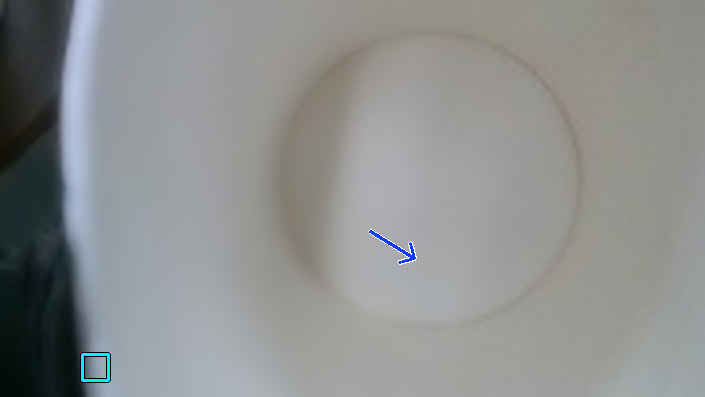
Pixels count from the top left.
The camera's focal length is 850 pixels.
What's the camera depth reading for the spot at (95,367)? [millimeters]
74
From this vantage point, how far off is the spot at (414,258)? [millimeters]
128
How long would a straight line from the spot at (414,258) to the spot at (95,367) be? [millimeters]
63
